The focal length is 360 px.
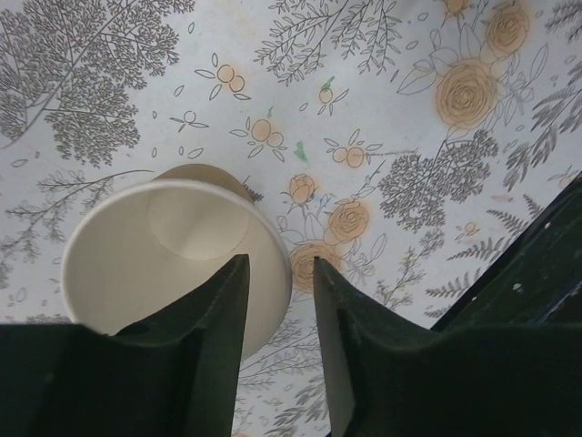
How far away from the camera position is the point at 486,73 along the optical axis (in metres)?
0.216

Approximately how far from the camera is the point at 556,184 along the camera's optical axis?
0.816ft

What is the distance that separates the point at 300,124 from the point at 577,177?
0.206 metres

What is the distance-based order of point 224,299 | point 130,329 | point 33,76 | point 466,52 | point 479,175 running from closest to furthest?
point 130,329
point 224,299
point 33,76
point 466,52
point 479,175

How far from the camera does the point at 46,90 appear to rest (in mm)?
190

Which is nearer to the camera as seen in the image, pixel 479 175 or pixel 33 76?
pixel 33 76

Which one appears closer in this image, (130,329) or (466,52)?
(130,329)

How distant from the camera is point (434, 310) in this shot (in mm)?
274

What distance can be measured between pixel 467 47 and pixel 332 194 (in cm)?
11.8

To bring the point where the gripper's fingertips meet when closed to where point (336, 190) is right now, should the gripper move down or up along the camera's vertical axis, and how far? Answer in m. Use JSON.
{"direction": "up", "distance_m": 0.038}

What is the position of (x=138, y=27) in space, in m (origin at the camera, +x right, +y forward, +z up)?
(-0.076, 0.185, 0.102)

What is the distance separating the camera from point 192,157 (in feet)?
0.694

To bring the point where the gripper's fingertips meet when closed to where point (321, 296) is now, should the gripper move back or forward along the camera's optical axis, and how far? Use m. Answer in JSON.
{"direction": "back", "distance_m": 0.023}

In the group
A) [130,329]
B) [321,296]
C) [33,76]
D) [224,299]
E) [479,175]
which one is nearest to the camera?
[130,329]

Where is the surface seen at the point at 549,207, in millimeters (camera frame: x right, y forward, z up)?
(193, 256, 11)

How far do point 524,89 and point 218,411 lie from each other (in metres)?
0.251

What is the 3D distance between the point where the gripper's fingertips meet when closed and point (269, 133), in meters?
0.095

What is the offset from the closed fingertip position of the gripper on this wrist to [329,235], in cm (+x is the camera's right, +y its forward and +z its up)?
(3.2, 9.1, 0.9)

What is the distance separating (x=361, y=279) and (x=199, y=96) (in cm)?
16.2

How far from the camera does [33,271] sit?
0.223 m

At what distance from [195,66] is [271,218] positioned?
99mm

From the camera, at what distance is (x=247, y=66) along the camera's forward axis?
198mm

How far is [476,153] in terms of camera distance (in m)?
0.233

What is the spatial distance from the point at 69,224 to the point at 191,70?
4.67 inches

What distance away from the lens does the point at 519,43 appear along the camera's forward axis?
0.212 metres

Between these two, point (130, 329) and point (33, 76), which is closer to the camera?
point (130, 329)

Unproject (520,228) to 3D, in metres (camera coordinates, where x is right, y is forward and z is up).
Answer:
(0.173, 0.258, -0.005)
